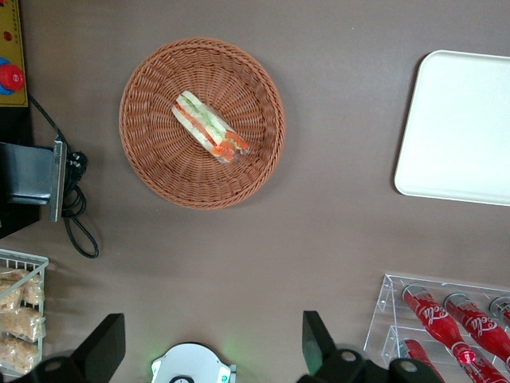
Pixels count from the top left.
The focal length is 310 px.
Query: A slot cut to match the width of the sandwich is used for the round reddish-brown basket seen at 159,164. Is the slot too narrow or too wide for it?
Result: Too narrow.
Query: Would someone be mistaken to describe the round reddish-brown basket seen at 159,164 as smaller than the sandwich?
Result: Yes.
